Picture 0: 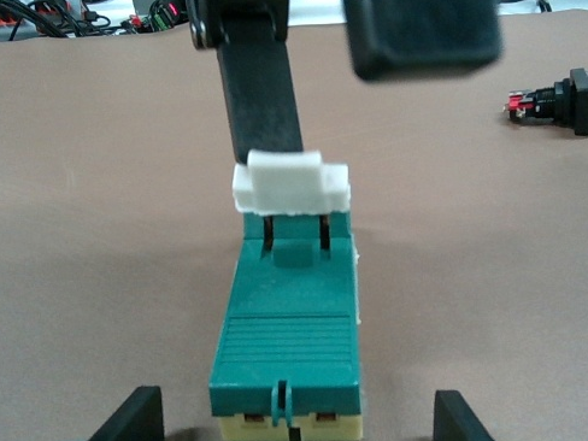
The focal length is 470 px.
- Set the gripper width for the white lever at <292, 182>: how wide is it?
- approximately 2.4 cm
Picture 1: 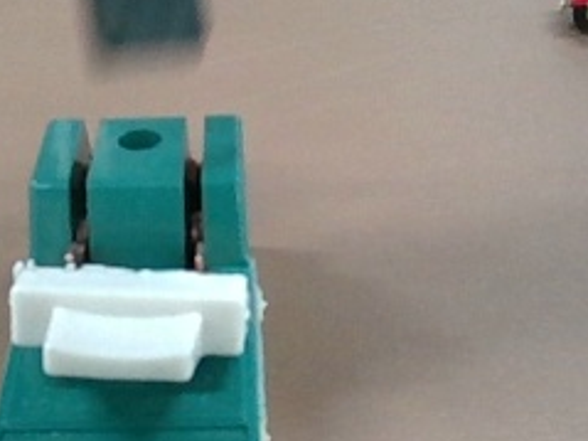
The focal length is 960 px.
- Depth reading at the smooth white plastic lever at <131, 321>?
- approximately 15.9 cm
